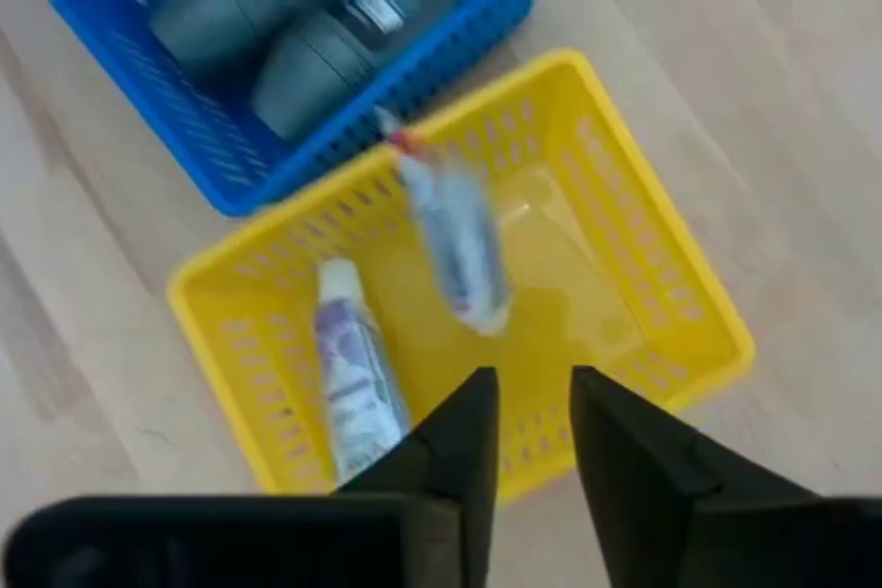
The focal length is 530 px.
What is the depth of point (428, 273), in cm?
21.9
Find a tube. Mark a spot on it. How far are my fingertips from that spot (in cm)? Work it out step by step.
Where the fingertips would meet: pixel (532, 388), depth ≈ 10.9 cm
Tube: pixel (353, 381), depth ≈ 18.6 cm
Ahead = object depth − fingertip depth = 18.6 − 10.9 = 7.7 cm
Right of the fingertips ≈ -5.5 cm
Down from the fingertips ≈ 1.1 cm
Straight-line distance = √(ahead² + right² + down²) = √(7.7² + (-5.5)² + 1.1²) = 9.5 cm
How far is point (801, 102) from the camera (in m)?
0.209
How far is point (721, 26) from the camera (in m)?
0.213
